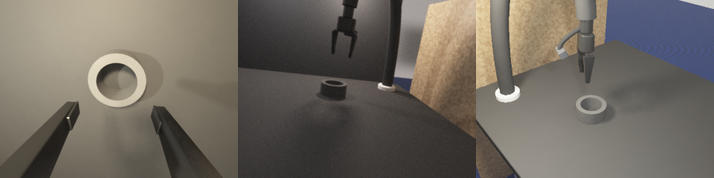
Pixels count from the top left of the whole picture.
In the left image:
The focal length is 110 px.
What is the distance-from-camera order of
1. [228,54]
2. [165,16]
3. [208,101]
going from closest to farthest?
[165,16]
[228,54]
[208,101]

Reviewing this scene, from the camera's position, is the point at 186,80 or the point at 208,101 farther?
the point at 208,101

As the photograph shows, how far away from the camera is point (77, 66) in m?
0.25

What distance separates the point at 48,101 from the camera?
0.30 metres

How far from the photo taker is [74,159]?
16.16 inches

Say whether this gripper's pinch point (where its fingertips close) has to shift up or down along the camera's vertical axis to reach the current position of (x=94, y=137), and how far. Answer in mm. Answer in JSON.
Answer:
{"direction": "down", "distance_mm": 129}

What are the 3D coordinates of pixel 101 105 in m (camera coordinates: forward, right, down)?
(0.294, -0.044, 0.041)

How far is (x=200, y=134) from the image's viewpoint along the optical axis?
0.32 metres

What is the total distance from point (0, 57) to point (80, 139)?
11.38 inches

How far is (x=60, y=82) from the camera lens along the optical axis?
0.887 feet

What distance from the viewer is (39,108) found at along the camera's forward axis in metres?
0.31

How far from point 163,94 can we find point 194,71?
8.0 centimetres

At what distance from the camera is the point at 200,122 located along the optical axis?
0.988 feet

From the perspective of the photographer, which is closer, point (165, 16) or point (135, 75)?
point (165, 16)

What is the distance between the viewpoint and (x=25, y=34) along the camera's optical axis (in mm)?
226

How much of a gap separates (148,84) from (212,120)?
0.20 meters

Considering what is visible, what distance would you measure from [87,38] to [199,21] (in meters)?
0.20

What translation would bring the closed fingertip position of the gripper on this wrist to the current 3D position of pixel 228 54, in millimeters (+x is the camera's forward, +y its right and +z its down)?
(120, 214, -85)

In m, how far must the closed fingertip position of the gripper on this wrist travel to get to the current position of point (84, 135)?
0.29

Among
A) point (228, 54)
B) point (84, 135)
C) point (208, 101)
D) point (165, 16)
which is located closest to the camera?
point (165, 16)

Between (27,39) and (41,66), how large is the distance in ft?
0.19

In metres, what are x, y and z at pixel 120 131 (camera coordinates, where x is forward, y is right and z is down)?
(0.332, 0.006, 0.122)

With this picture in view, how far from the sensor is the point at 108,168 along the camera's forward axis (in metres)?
0.42

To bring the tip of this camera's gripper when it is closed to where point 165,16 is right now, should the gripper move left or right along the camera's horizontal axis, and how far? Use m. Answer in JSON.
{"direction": "right", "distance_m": 0.083}

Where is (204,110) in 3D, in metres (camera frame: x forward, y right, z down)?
(0.283, 0.212, 0.053)

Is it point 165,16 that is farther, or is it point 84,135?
point 84,135

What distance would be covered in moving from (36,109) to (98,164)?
0.28m
